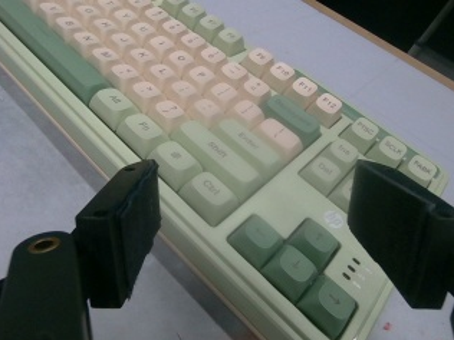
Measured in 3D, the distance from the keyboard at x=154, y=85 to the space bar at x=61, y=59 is 5.1 centimeters.
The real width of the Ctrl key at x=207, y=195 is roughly 2.2 centimeters.
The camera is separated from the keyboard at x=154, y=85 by 18.0 centimeters.
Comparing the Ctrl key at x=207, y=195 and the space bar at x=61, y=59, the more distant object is the space bar.
